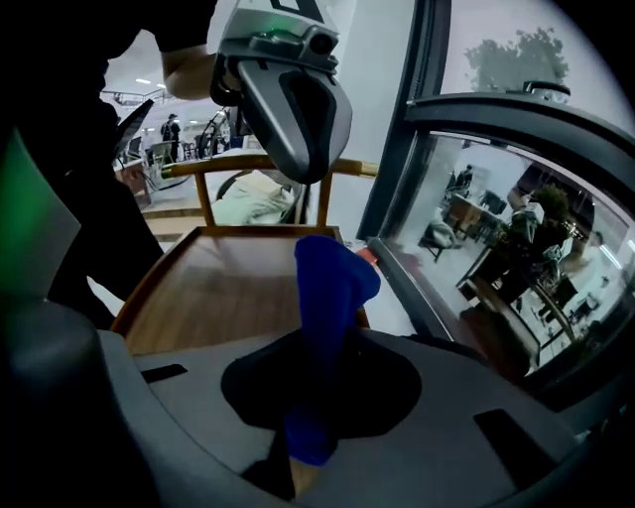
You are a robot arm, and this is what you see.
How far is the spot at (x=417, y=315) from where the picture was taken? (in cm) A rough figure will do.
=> 44 cm
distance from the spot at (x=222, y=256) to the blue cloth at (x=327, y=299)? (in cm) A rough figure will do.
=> 21 cm
